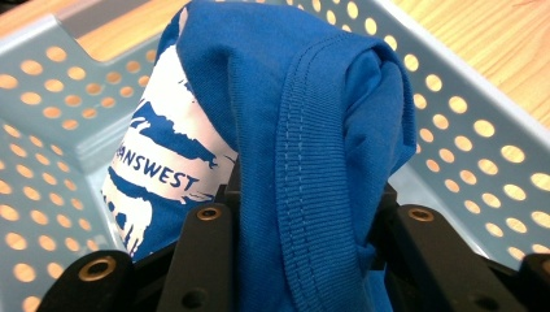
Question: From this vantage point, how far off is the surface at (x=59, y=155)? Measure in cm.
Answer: About 19.2 cm.

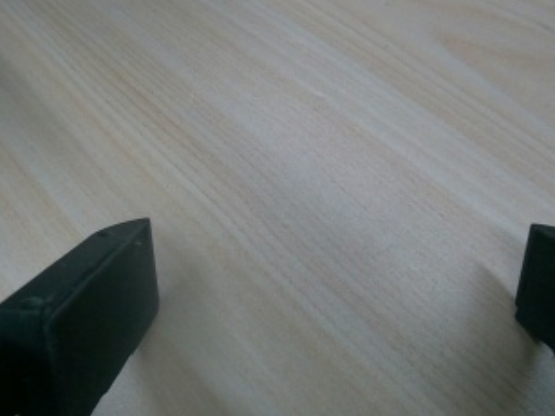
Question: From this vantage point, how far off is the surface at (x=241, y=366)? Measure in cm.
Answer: About 9.2 cm.

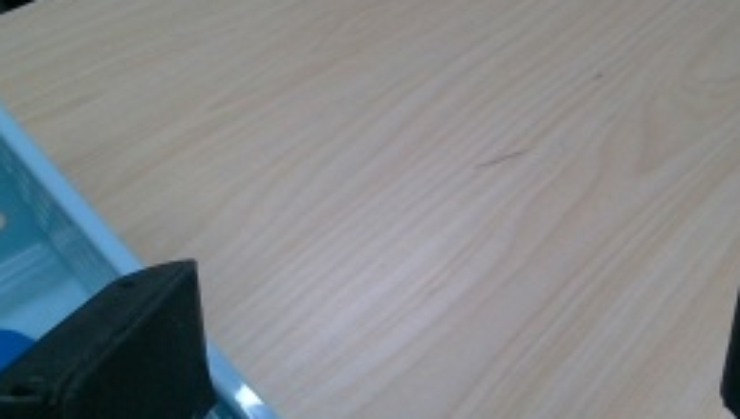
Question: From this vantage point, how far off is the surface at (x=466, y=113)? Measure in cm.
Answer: About 33.1 cm.

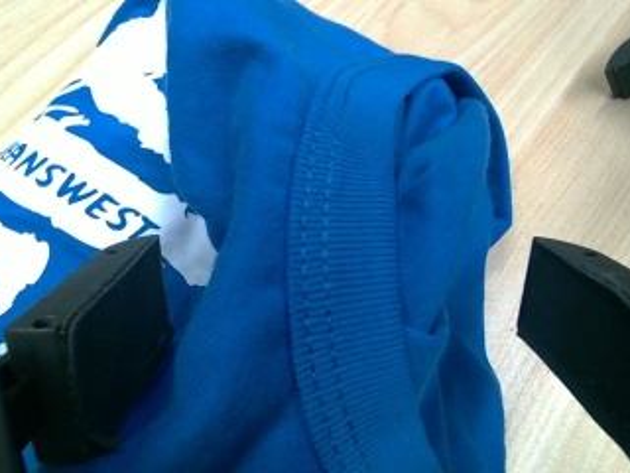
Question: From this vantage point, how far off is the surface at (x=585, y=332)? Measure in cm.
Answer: About 7.6 cm.

